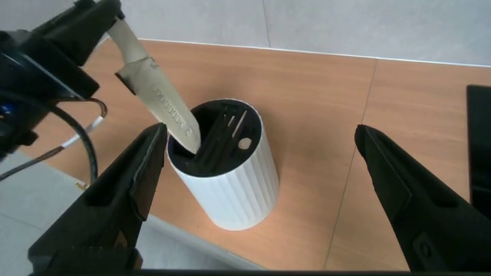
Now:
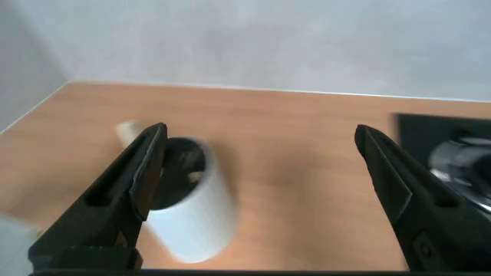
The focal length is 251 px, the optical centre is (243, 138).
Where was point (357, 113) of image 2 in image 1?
[418, 83]
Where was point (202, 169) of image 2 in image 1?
[251, 136]
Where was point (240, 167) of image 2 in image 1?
[281, 136]
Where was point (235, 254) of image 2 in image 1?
[275, 226]
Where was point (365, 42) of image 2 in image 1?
out of view
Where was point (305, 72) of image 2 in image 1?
[361, 33]
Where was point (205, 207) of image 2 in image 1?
[251, 177]
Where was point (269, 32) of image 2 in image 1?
out of view
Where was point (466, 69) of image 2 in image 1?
out of view
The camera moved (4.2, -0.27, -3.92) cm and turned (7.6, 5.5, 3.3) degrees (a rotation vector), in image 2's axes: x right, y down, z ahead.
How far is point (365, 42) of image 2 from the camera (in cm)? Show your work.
Match in image 1: out of view, so can't triangulate
Depth by eye ~ 60.8 cm
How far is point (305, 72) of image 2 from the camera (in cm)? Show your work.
Match in image 1: (361, 33)
Lens distortion: small
With the camera's turn undone = (361, 33) rotated by (-7.6, -5.5, -3.3) degrees = (324, 68)
Shift in x = 324 - 305 = 19 px
Pixels from centre = 324 - 243 = 81 px
Depth = (focal length * move right - pixels from centre * move ahead) / shift = (251 * 4.2 - 81 * (-3.92)) / 19 = (1054.2 - (-317.52)) / 19 = 1371.72 / 19 = 72.2 cm
